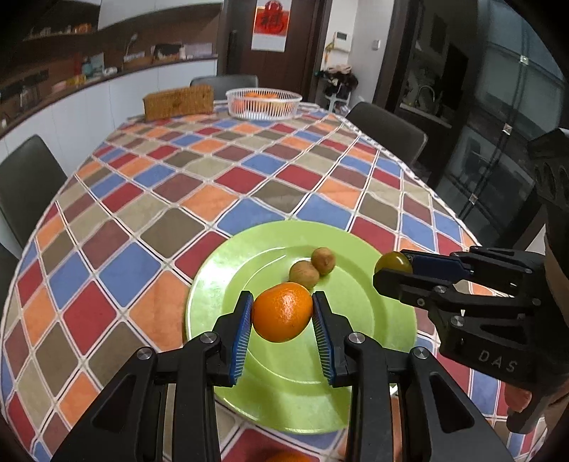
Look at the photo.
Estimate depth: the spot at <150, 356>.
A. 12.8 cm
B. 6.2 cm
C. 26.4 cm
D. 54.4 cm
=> B. 6.2 cm
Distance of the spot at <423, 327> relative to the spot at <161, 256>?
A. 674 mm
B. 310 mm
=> B. 310 mm
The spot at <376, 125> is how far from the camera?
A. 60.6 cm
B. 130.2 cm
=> A. 60.6 cm
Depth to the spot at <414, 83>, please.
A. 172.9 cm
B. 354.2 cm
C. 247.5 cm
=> A. 172.9 cm
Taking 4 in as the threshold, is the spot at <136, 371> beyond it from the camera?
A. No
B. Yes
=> A. No
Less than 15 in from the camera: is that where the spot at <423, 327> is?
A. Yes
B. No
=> A. Yes
